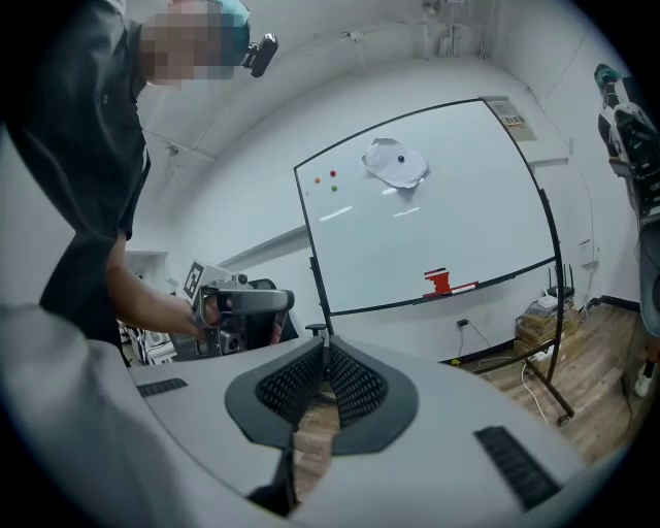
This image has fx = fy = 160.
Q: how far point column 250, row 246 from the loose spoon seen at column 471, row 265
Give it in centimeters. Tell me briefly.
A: I can't spot any loose spoon.
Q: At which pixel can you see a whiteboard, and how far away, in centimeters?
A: column 442, row 222, 56.8 cm
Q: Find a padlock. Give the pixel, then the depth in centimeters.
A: No padlock in view, so I can't say.
